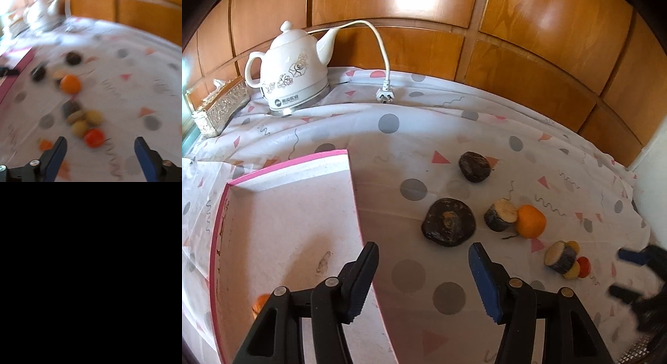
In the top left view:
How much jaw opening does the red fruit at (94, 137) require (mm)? About 31 millimetres
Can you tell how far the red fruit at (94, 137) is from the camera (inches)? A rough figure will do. About 7 inches
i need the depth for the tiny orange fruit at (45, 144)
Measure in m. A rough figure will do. About 0.16 metres
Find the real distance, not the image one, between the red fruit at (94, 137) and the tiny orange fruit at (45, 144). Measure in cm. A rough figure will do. About 8 centimetres
